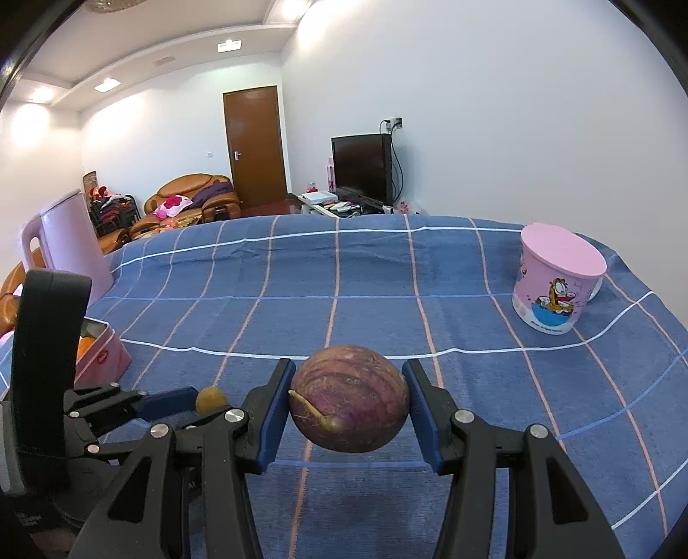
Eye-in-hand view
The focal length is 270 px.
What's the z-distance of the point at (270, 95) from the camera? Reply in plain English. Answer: As far as I can tell, the point at (270, 95) is 3.174 m from the camera.
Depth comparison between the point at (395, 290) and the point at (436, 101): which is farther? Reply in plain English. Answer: Between the point at (395, 290) and the point at (436, 101), the more distant from the lens is the point at (436, 101).
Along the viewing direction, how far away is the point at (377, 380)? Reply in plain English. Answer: The camera depth at the point at (377, 380) is 0.090 m.
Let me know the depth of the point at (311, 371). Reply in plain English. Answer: The z-distance from the camera to the point at (311, 371) is 0.094 m.
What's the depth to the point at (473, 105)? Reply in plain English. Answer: The estimated depth of the point at (473, 105) from the camera is 0.827 m.
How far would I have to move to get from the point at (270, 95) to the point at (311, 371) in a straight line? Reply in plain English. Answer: distance from the point at (270, 95) to the point at (311, 371) is roughly 4.604 m
